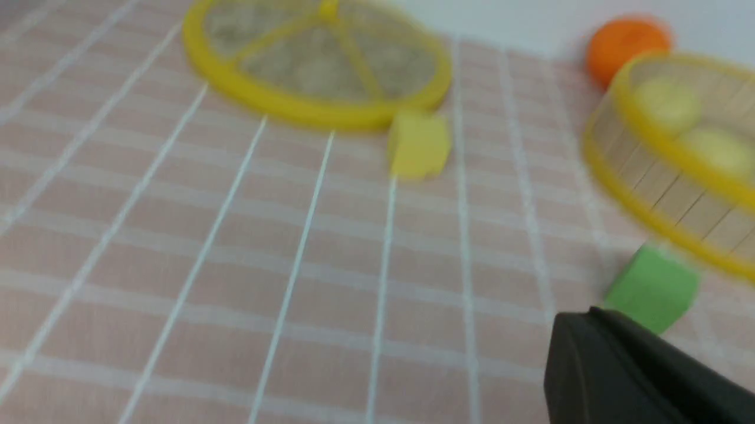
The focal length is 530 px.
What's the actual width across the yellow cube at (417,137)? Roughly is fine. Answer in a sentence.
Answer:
The physical width of the yellow cube at (417,137) comes out to 4 cm.
